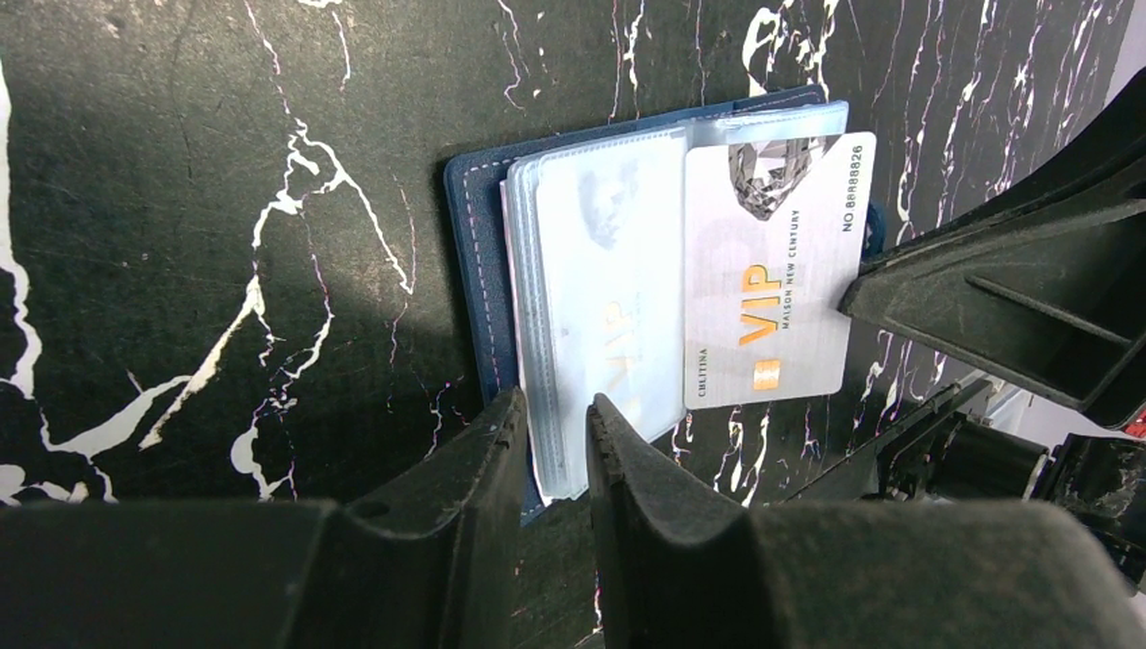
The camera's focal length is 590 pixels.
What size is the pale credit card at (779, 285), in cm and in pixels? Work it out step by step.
True size ≈ 8.4 cm
Edge pixels: (779, 141), (779, 399)
Size in pixels = 399 − 141 = 258 px
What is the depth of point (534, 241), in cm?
13.6
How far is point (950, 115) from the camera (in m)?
0.302
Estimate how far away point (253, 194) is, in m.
0.107
